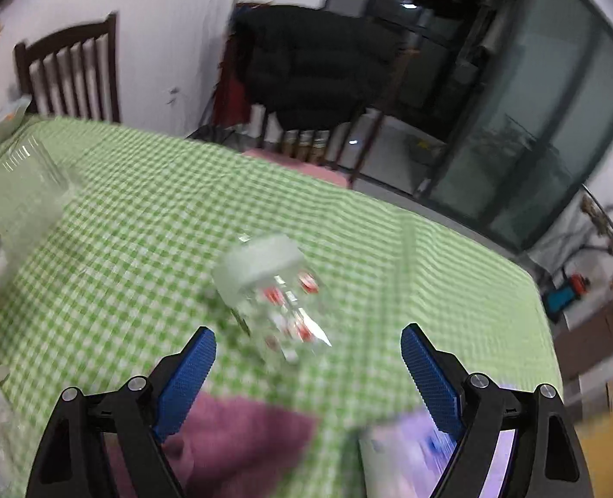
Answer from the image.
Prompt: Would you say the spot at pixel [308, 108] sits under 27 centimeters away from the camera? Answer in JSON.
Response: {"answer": false}

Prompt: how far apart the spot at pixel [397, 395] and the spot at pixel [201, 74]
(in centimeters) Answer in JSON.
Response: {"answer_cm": 175.3}

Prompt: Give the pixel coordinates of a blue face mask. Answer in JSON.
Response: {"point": null}

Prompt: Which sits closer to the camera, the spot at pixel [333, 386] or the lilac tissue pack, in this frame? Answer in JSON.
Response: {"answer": "lilac tissue pack"}

